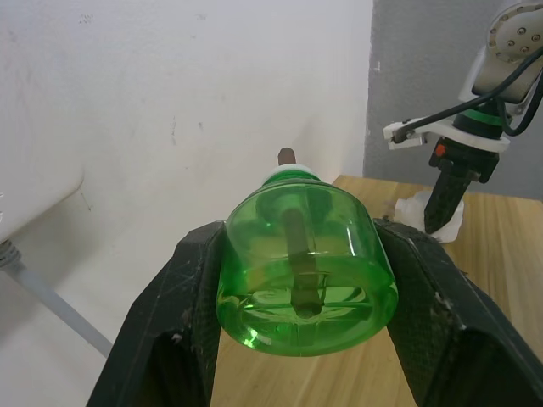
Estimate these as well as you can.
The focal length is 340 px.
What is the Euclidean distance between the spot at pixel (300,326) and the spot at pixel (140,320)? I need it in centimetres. Around 3.9 centimetres
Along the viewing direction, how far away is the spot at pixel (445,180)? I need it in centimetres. Around 33.5 centimetres
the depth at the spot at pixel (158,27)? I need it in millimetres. Around 205 millimetres
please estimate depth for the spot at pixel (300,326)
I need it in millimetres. Around 82 millimetres
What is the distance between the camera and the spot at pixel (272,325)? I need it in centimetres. Around 8.1 centimetres
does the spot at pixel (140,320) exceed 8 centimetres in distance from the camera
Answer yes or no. No
